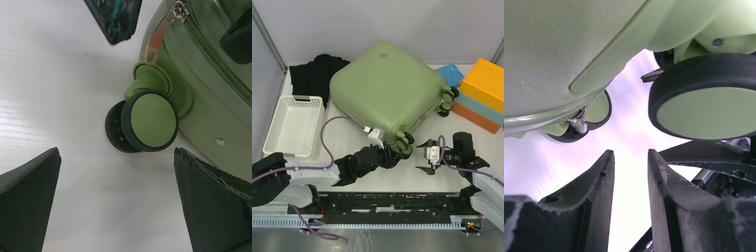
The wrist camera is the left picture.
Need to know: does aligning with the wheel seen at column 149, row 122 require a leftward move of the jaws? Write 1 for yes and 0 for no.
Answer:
0
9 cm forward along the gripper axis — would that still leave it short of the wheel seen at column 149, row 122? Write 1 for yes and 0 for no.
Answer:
0
